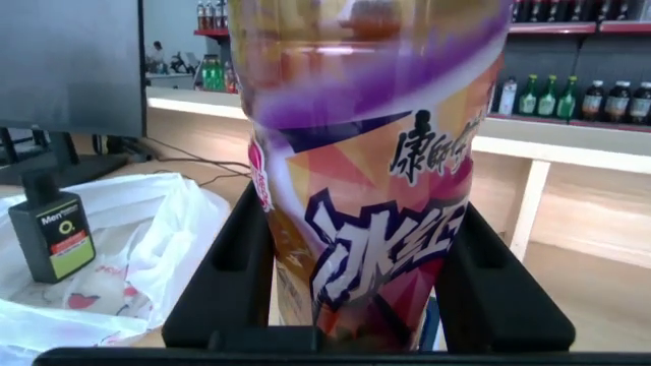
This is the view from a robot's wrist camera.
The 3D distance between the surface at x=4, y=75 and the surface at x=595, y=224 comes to 1.12 m.
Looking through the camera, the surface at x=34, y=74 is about 0.69 m away.
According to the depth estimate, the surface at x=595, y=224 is 0.43 m from the camera.
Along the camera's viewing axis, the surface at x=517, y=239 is 0.42 m out.
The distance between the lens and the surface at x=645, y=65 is 1.49 m.
